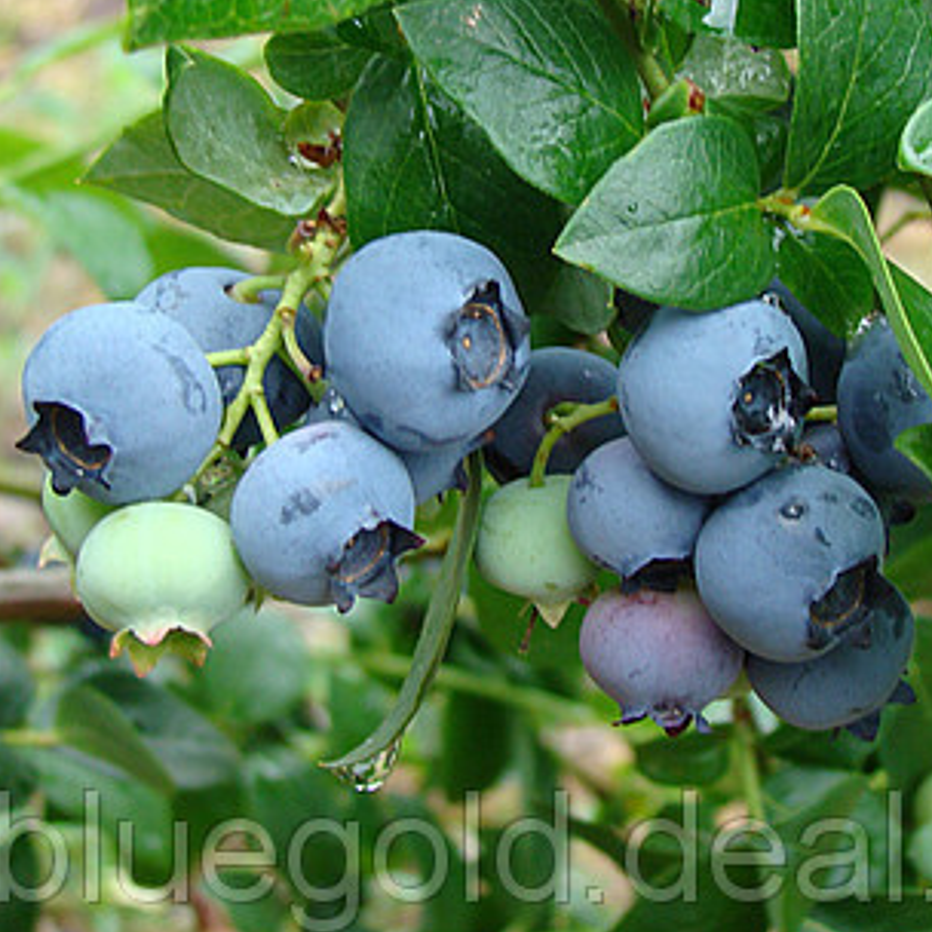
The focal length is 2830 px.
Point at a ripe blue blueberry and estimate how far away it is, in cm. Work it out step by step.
Pixel: (424, 338)
Endpoints: (403, 234), (449, 446)
Span in pixels = sqrt((449 - 403)^2 + (446 - 234)^2) = 217 px
Actual span ≈ 1.6 cm
Depth = focal length * actual span / span in pixels = 2830 * 1.6 / 217 = 20.9 cm
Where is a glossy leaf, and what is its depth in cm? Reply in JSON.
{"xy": [850, 44], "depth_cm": 22.2}
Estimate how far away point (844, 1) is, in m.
0.221
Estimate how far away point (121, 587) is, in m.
0.216
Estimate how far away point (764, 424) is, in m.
0.219
